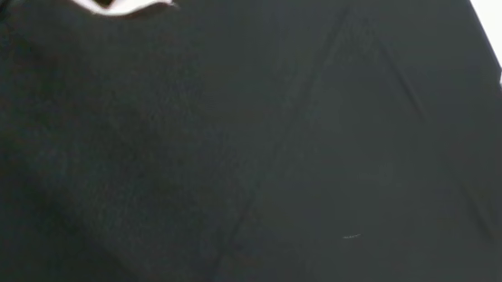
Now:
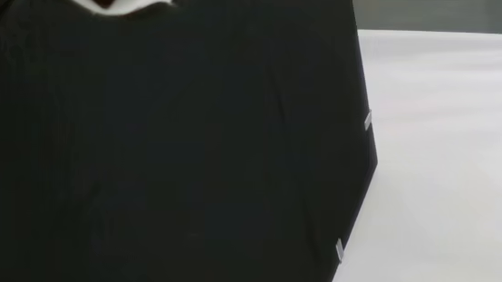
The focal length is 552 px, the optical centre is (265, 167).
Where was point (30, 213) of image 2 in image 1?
[187, 246]
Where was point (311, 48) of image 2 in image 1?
[419, 20]
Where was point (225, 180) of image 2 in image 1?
[365, 176]
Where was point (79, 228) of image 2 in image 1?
[235, 251]
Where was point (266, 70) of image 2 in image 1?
[378, 54]
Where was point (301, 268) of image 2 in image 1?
[472, 252]
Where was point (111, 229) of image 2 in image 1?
[265, 247]
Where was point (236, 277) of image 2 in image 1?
[404, 273]
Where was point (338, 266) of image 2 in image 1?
out of view
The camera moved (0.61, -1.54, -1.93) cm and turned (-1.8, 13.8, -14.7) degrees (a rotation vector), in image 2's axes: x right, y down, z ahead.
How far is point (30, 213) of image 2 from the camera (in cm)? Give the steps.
Match in image 1: (187, 246)
Lens distortion: small
With the camera's turn undone = (187, 246) rotated by (1.8, -13.8, 14.7) degrees = (29, 192)
Parallax in y = 192 - 213 = -21 px
Pixels from centre = 192 - 167 = 25 px
Depth = (focal length * move down - pixels from centre * move ahead) / parallax = (552 * (-1.54) - 25 * (-1.93)) / (-21) = (-850.08 - (-48.25)) / (-21) = -801.83 / (-21) = 38.2 cm
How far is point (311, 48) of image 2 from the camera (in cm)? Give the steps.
Match in image 1: (419, 20)
Lens distortion: small
With the camera's turn undone = (419, 20) rotated by (1.8, -13.8, 14.7) degrees = (317, 34)
Parallax in y = 34 - 48 = -14 px
Pixels from centre = 34 - 167 = -133 px
Depth = (focal length * move down - pixels from centre * move ahead) / parallax = (552 * (-1.54) - (-133) * (-1.93)) / (-14) = (-850.08 - 256.69) / (-14) = -1106.77 / (-14) = 79.1 cm
